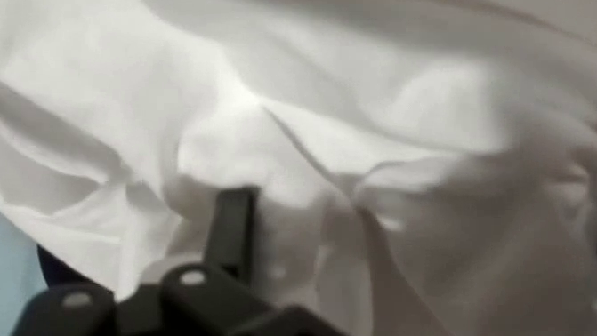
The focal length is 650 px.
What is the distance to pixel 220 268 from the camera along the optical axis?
0.126m

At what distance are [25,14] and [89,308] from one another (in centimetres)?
9.7

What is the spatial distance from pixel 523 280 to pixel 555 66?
0.049 meters

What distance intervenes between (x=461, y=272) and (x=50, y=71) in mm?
115

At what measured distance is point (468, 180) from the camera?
5.82 inches

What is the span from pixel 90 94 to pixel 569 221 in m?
0.122

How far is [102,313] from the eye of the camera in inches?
4.17

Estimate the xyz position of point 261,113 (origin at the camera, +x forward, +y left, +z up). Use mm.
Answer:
(158, 9, 13)

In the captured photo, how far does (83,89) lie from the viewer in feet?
0.556

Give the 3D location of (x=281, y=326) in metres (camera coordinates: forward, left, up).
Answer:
(0.095, 0.002, -0.023)

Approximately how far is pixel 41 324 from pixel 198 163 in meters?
0.063

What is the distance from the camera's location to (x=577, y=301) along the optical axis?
148 millimetres

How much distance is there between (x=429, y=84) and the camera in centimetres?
14.8

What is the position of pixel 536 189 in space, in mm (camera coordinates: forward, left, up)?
(148, -54, -5)

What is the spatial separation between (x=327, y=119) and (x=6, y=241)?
211 millimetres

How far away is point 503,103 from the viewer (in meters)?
0.145

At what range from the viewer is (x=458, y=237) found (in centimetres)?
15.2

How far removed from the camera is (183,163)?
0.162 metres
